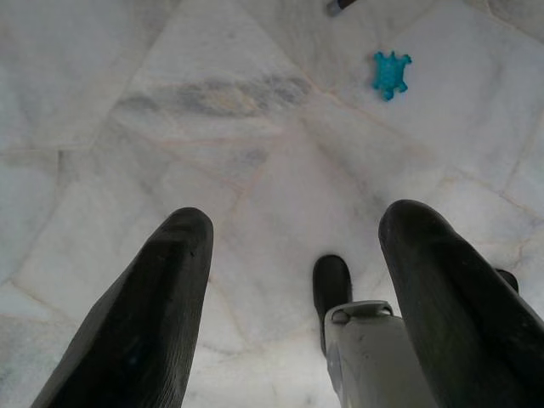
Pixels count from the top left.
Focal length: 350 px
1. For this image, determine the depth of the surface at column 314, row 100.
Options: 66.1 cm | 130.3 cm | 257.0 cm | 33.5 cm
66.1 cm
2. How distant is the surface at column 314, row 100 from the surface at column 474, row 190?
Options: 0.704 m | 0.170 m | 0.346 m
0.346 m
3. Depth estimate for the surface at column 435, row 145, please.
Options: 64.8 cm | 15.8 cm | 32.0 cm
64.8 cm
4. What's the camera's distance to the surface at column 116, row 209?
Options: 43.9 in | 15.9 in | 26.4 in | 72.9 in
26.4 in
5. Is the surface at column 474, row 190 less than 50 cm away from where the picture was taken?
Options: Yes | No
No
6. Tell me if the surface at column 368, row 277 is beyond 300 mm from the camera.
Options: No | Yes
Yes
